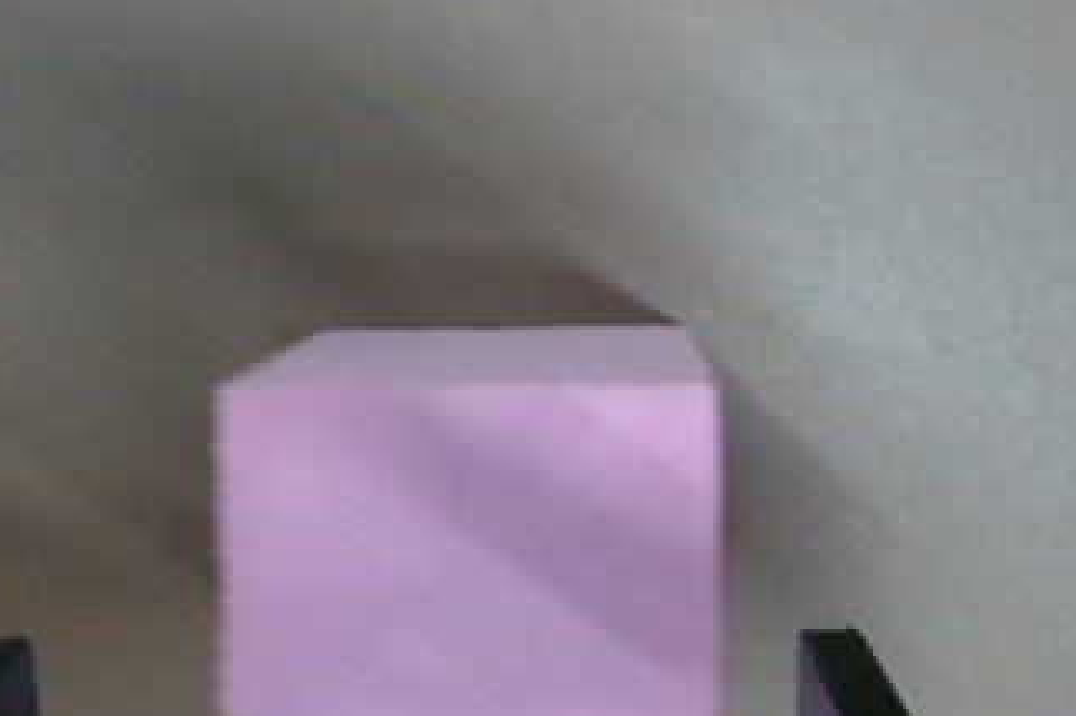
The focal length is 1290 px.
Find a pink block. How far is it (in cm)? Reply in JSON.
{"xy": [468, 517], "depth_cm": 16.3}
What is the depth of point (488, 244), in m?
0.22
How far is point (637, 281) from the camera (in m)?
0.21
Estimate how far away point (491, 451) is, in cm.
16.2
